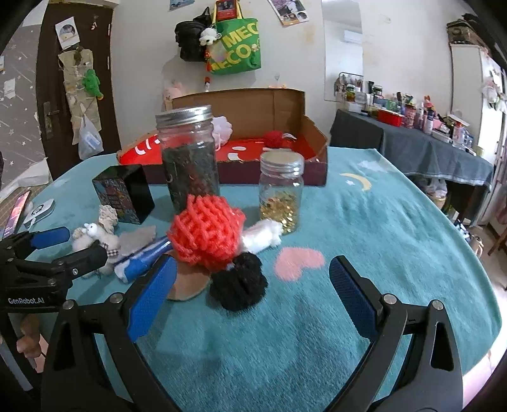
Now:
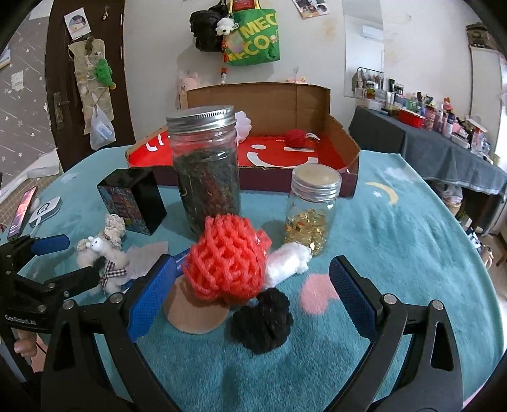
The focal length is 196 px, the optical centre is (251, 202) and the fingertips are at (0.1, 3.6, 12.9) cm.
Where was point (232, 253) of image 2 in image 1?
[209, 218]
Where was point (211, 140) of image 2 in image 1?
[192, 132]
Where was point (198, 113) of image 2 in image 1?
[182, 110]
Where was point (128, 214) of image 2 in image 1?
[120, 205]
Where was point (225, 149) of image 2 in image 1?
[204, 140]
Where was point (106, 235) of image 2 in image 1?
[100, 223]
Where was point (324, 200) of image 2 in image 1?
[290, 177]
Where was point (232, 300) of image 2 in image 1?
[211, 265]
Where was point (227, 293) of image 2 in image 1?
[205, 254]
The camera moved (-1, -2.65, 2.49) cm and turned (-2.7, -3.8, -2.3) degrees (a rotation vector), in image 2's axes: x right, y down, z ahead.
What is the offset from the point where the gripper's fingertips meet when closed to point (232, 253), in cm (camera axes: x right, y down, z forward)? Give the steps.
Match in image 1: (209, 218)
Lens distortion: small
Corrected for the turn = (209, 218) rotated by (2.7, 3.8, 2.3) degrees = (222, 207)
Shift in y = 207 - 253 = -46 px
Pixels from centre = 207 - 202 = 5 px
Depth = (focal length * move down - pixels from centre * move ahead) / shift = (196 * (-2.65) - 5 * 2.49) / (-46) = (-519.4 - 12.45) / (-46) = -531.85 / (-46) = 11.6 cm
Right of the camera = (x - centre x) * depth / focal length = (232 - 251) * 11.6 / 196 = -1.1 cm
Down from the camera = (y - centre y) * depth / focal length = (253 - 202) * 11.6 / 196 = 3.0 cm
Offset = (right, down, depth) - fingertips = (-1.1, 3.0, 11.6) - (0.1, 3.6, 12.9) = (-1.2, -0.6, -1.3) cm
Between the fingers? yes
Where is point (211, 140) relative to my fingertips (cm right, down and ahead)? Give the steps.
Match in image 1: (192, 132)
Lens distortion: too large to triangulate
Estimated depth ≈ 13.5 cm
Right of the camera ≈ -2.9 cm
Down from the camera ≈ -4.5 cm
Offset = (right, down, depth) - fingertips = (-2.9, -4.5, 13.5) - (0.1, 3.6, 12.9) = (-3.0, -8.1, 0.6) cm
Between the fingers? no
